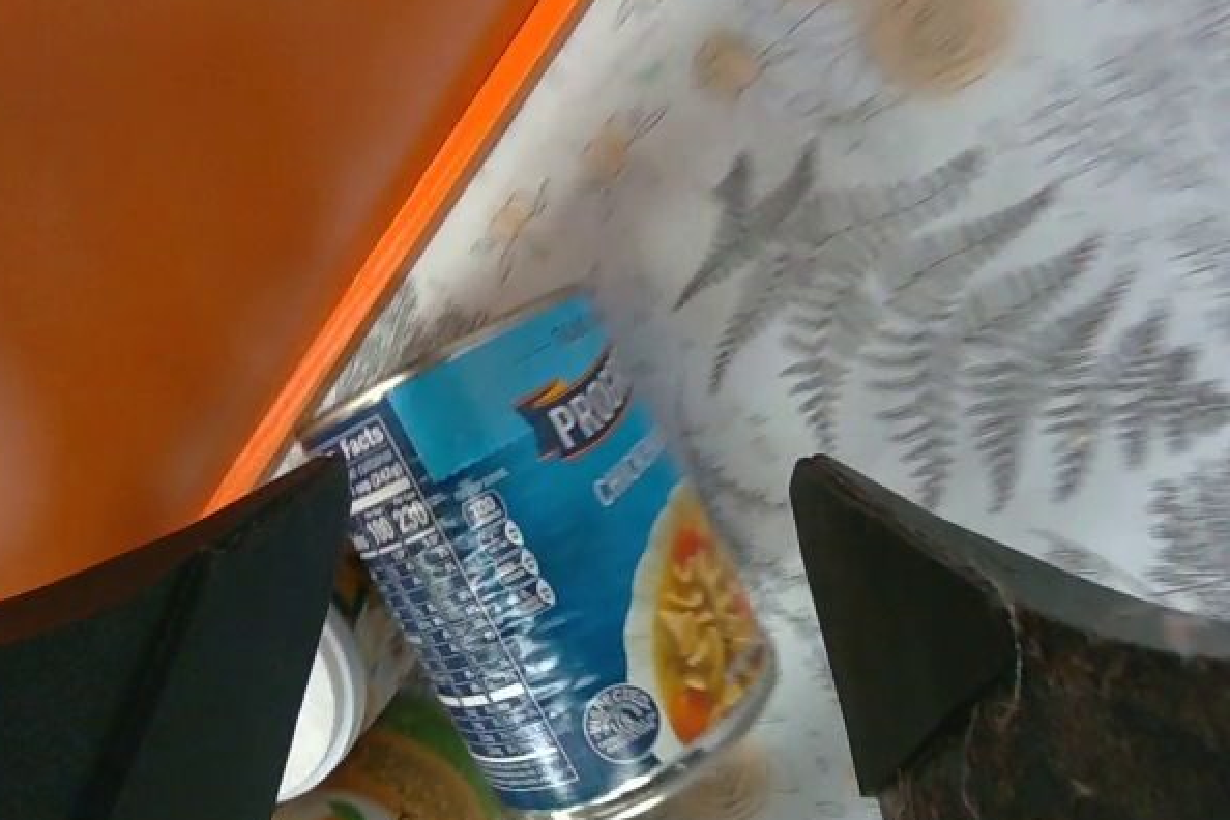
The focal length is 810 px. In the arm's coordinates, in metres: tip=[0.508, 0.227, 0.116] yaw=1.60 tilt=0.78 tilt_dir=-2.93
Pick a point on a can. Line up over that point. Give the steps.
Can: at (533, 535)
Going straight down, the gripper lands at: (601, 429)
Gap right in the image ≈ -0.013 m
Gap up in the image ≈ -0.022 m
Image right, in the arm's axes = (cos(yaw), sin(yaw)) = (cos(1.60), sin(1.60)) = (-0.029, 1.000)
Image up, in the arm's axes = (-sin(yaw), cos(yaw)) = (-1.000, -0.029)
Move = gap right · image right + gap up · image up = -0.013 · (-0.029, 1.000) + (-0.022) · (-1.000, -0.029) = (0.022, -0.012) m
Target = tip + move = (0.508, 0.227) + (0.022, -0.012) = (0.530, 0.215) m
Length of the move = √(0.022² + (-0.012)²) = 0.025 m
Lined up before moving (within 0.02 m)? 0.025 ≥ 0.02, so no
